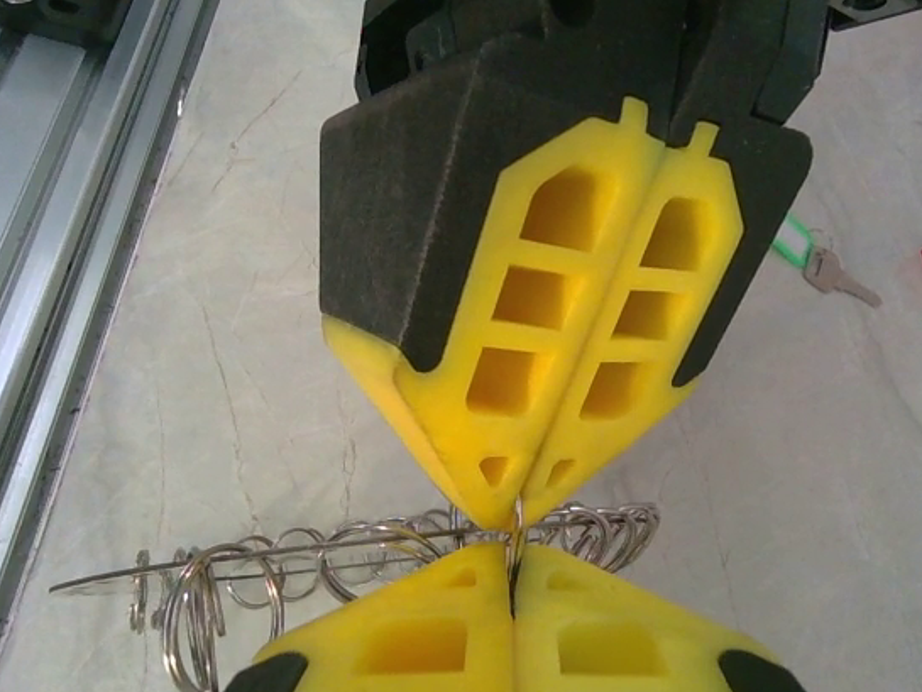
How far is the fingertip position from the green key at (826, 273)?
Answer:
approx. 13 inches
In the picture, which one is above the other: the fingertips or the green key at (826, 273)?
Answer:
the green key at (826, 273)
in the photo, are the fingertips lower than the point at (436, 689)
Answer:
no
